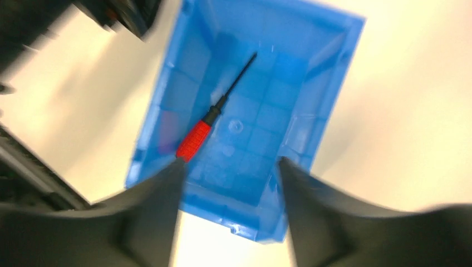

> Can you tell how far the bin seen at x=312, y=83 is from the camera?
273 millimetres.
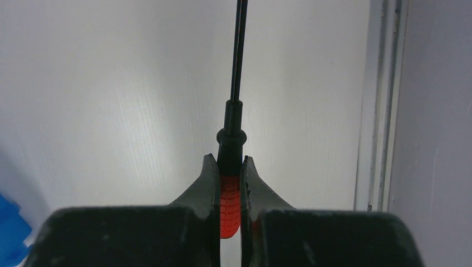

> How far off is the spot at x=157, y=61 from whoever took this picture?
313 millimetres.
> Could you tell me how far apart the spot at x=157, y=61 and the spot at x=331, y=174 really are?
307 millimetres.
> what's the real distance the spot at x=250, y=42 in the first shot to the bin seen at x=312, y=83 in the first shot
94 millimetres.
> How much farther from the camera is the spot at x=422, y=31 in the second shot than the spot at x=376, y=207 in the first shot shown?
231 millimetres.
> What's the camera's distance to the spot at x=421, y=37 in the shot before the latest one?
301 millimetres.
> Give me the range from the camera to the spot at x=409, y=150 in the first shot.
308 millimetres.
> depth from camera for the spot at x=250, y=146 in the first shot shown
316 millimetres.
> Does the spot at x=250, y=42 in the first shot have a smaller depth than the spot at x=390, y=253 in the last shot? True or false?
False.
